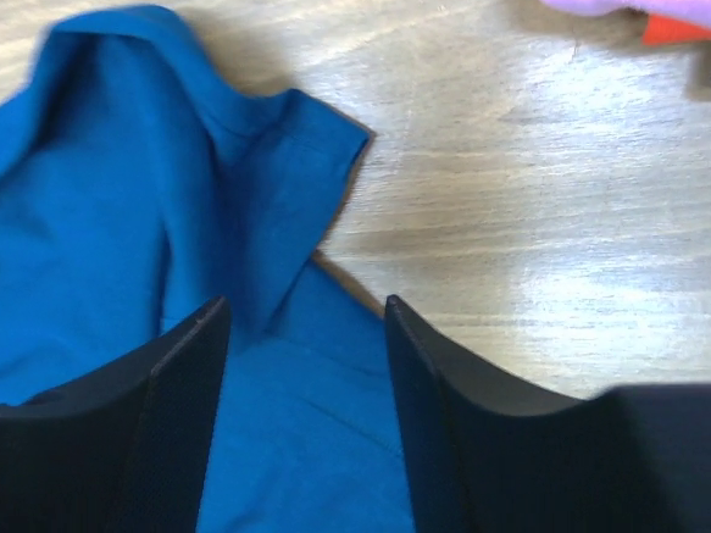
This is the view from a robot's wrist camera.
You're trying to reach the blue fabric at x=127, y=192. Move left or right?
left
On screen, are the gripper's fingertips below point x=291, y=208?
Yes.
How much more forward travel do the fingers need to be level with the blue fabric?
0.07m or so.
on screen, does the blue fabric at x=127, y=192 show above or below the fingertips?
In the picture, the blue fabric at x=127, y=192 is above the fingertips.
